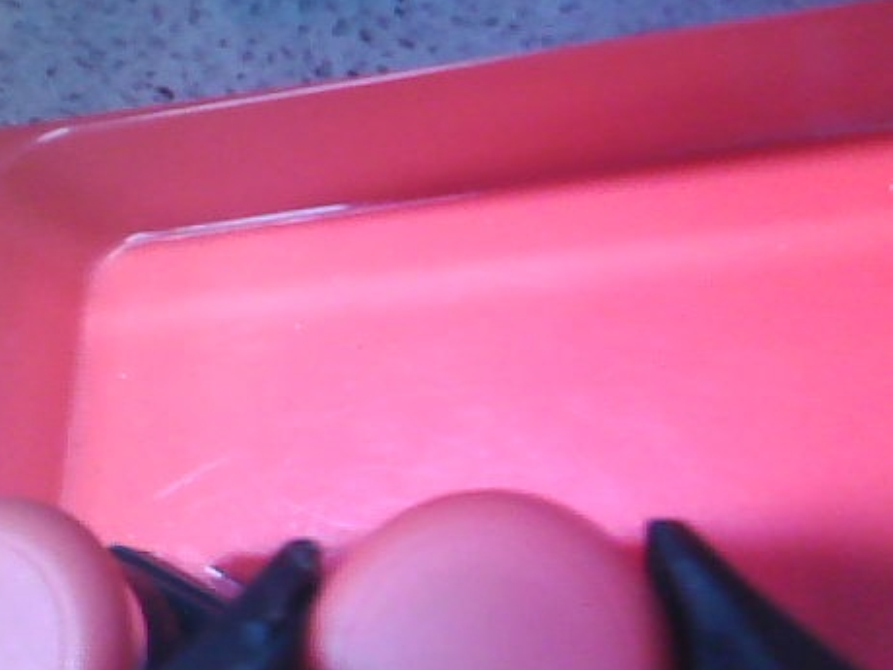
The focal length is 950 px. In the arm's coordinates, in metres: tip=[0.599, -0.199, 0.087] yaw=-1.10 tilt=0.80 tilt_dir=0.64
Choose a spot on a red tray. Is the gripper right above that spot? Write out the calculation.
Red tray: pixel (754, 278)
Where the gripper would land: (497, 605)
Gap right in the image ~ 0.043 m
Gap up in the image ~ 0.068 m
Image right, in the arm's axes = (cos(yaw), sin(yaw)) = (cos(-1.10), sin(-1.10)) = (0.454, -0.891)
Image up, in the arm's axes = (-sin(yaw), cos(yaw)) = (0.891, 0.454)
Move = gap right * image right + gap up * image up = 0.043 * (0.454, -0.891) + 0.068 * (0.891, 0.454) = (0.080, -0.007) m
New position = tip + move = (0.599, -0.199) + (0.080, -0.007) = (0.679, -0.206) m
Distance to move = sqrt(0.080**2 + (-0.007)**2) = 0.080 m
Lined up (within 0.02 m)? 0.080 >= 0.02, so no
